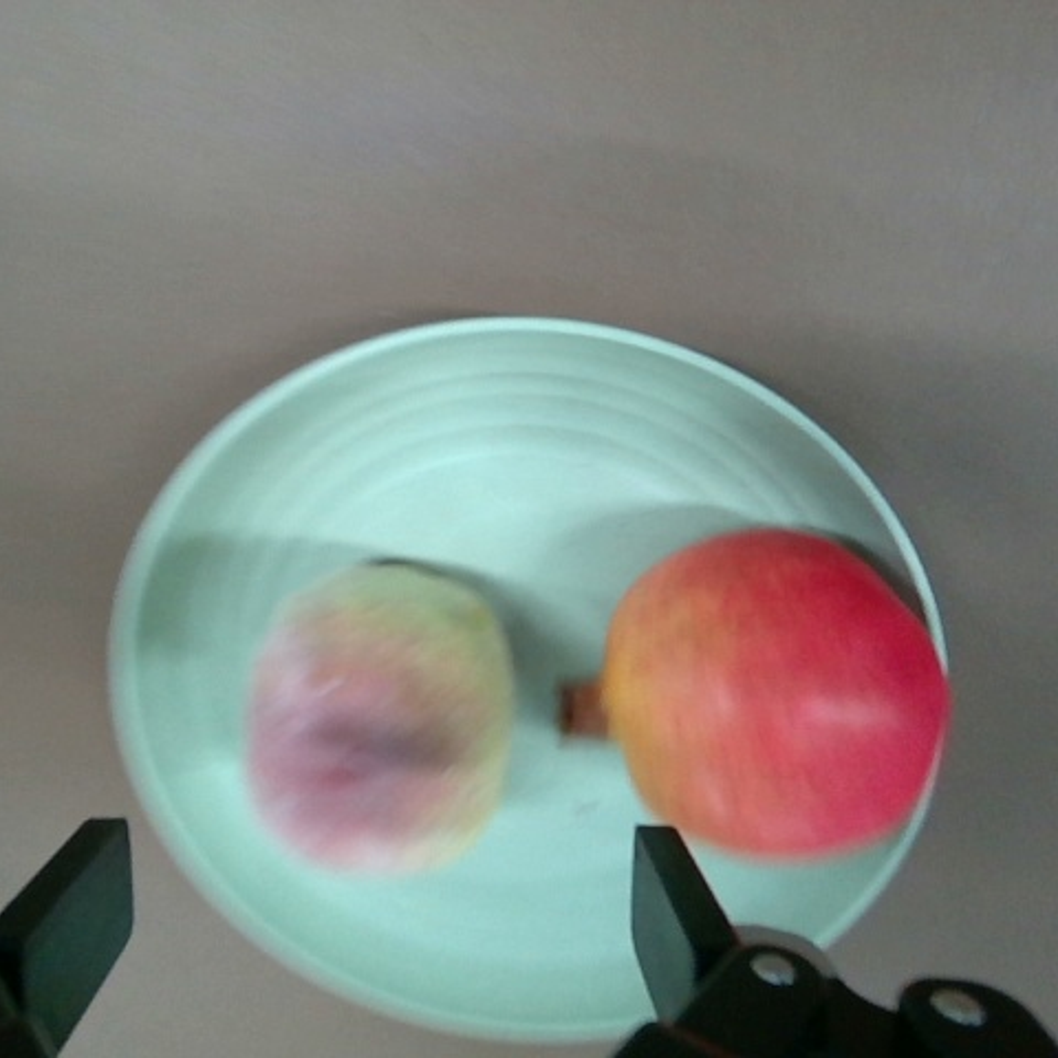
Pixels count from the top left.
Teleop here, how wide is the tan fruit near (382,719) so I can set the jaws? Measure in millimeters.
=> 68 millimeters
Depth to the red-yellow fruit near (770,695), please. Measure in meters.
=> 0.186 meters
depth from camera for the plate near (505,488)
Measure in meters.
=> 0.235 meters
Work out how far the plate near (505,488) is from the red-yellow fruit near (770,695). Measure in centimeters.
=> 8.8 centimeters
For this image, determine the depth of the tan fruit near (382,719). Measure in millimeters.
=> 203 millimeters
